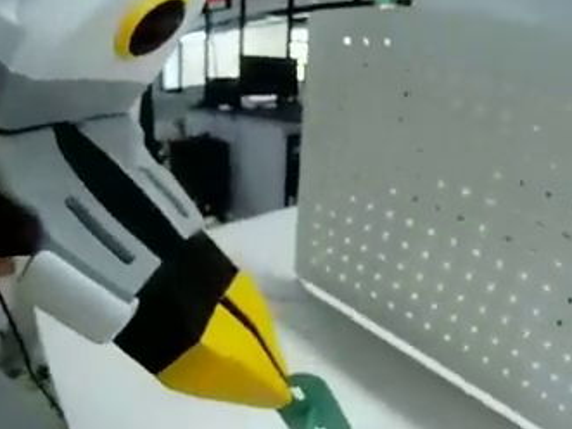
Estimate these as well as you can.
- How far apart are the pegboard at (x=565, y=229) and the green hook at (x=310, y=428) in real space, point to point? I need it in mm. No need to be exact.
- 266 mm
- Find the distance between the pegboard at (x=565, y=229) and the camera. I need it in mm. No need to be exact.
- 241 mm
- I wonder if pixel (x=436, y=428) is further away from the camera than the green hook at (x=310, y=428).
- Yes
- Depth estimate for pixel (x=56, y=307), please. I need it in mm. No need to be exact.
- 80 mm
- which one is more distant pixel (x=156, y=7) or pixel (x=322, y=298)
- Pixel (x=322, y=298)
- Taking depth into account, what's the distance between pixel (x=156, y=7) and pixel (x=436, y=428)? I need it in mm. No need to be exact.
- 382 mm
